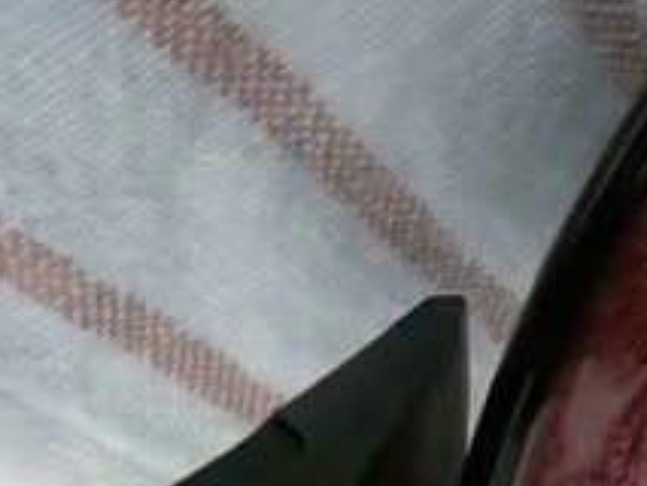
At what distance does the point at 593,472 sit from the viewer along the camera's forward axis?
0.10m

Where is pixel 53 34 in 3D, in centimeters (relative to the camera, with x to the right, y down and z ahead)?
(-2.2, -1.8, 8.6)

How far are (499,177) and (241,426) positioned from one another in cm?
4.5

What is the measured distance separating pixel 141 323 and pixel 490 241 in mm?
38

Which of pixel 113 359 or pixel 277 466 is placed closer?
pixel 277 466

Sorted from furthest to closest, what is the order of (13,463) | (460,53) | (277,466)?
(13,463) → (460,53) → (277,466)

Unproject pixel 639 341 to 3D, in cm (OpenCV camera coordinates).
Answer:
(3.3, 1.0, 9.9)

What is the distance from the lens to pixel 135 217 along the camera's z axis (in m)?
0.10

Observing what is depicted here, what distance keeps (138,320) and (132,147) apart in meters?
0.02

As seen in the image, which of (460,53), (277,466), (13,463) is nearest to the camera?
(277,466)

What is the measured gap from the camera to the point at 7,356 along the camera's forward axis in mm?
107

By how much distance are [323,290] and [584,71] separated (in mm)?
37

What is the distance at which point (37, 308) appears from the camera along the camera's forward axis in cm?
10.4

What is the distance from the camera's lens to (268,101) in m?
0.09

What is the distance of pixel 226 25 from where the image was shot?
0.09m

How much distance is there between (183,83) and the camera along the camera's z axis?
91 mm

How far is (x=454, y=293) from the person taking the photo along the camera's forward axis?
113 mm

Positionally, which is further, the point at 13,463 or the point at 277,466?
the point at 13,463

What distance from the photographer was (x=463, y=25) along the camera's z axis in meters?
0.09

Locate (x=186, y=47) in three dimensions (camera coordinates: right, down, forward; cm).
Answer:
(-1.2, -1.7, 8.9)
